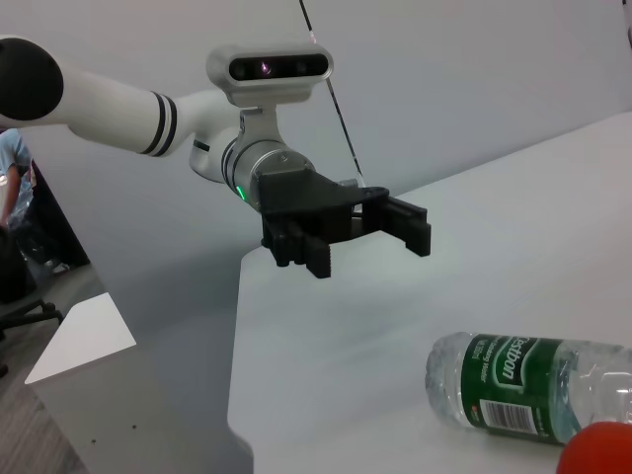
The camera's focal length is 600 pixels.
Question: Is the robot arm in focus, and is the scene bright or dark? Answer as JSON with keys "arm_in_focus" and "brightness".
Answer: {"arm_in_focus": true, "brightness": "bright"}

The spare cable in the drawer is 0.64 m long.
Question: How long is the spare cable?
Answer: The spare cable is 0.64 m long.

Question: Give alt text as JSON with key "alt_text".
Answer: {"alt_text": "A white robot arm with a dark gripper above a white table where a green-labelled plastic bottle lies on its side."}

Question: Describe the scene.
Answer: A white robot arm with a dark gripper and a mounted camera reaches over a white table. A clear plastic bottle with a green label lies on its side, and part of a red rounded object shows in the bottom right corner. Part of a person is visible in the background at the left.

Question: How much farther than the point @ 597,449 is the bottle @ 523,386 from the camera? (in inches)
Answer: 2.4 inches

